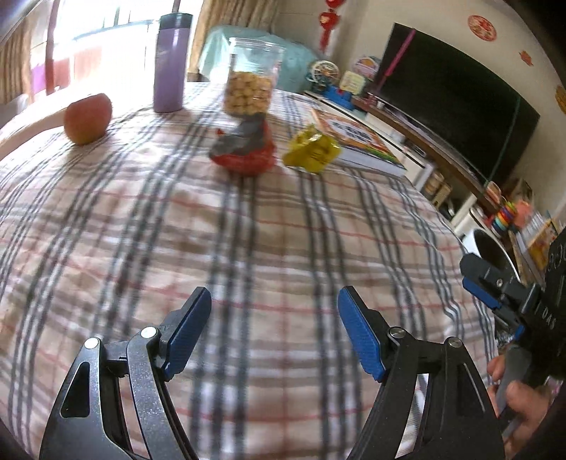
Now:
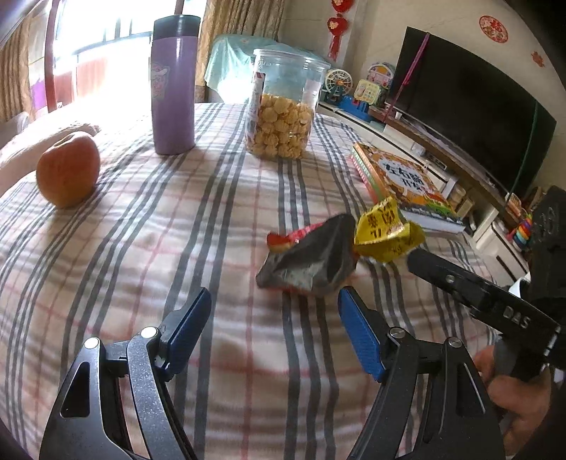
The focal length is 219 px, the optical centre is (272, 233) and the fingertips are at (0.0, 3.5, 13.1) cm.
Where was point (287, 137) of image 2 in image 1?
[251, 99]
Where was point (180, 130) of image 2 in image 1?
[174, 96]
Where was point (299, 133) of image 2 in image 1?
[261, 97]
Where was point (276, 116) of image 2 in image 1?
[244, 84]
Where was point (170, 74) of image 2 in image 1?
[168, 55]
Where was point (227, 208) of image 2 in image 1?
[200, 138]
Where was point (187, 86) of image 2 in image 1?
[181, 65]
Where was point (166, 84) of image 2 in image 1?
[165, 61]
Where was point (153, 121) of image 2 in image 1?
[154, 90]
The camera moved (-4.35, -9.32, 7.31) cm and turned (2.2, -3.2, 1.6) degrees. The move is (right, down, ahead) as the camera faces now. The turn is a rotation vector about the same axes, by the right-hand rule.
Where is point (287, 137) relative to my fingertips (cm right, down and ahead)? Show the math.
Same point in image 1: (251, 99)
Lens distortion: too large to triangulate
Depth by eye ~ 27.0 cm
Right of the camera ~ 2.0 cm
Down from the camera ~ -12.7 cm
Offset = (right, down, depth) - fingertips = (2.0, -12.7, 27.0) - (0.0, 3.5, 13.1) = (2.0, -16.2, 13.9) cm
Between the fingers? no
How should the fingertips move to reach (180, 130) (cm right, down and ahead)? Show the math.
Same point in image 1: (174, 96)
Lens distortion: too large to triangulate
Depth by eye ~ 25.3 cm
Right of the camera ~ -12.3 cm
Down from the camera ~ -13.8 cm
Offset = (right, down, depth) - fingertips = (-12.3, -13.8, 25.3) - (0.0, 3.5, 13.1) = (-12.3, -17.3, 12.2) cm
Between the fingers? no
